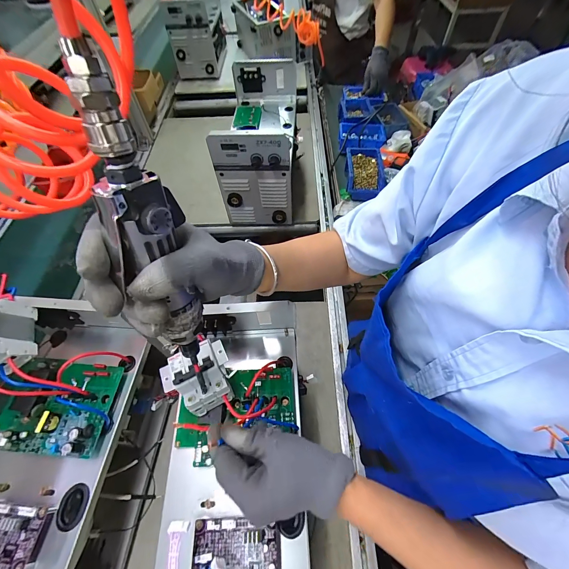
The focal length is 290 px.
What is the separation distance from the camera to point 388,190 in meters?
0.315

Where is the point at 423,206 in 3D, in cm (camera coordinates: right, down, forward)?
(12.9, -7.2, 26.6)

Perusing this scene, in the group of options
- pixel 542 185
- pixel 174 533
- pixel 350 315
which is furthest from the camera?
pixel 350 315

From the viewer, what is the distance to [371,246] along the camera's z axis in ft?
1.116

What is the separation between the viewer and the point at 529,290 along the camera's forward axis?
0.176m

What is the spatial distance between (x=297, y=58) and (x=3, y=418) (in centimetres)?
171.5

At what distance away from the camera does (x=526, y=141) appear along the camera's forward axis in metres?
0.190

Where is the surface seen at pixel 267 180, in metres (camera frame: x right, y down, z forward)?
(-0.042, -0.252, 0.696)

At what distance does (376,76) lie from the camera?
1.042m

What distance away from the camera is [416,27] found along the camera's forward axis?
6.495 feet

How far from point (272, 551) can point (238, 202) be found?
683 millimetres

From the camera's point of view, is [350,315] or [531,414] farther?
[350,315]

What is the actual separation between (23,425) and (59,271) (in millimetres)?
535

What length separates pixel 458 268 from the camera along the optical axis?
0.705 feet

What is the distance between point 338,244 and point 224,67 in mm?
1459

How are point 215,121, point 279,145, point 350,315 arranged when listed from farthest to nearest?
point 215,121 → point 350,315 → point 279,145

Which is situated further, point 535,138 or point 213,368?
point 213,368

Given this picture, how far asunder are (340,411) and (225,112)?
1.326 metres

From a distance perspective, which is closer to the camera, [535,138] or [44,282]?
[535,138]

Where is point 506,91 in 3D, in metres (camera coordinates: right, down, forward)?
(0.155, -0.135, 0.201)

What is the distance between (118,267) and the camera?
19.7 centimetres

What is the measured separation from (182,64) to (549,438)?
5.768ft

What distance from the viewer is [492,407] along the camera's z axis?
8.21 inches
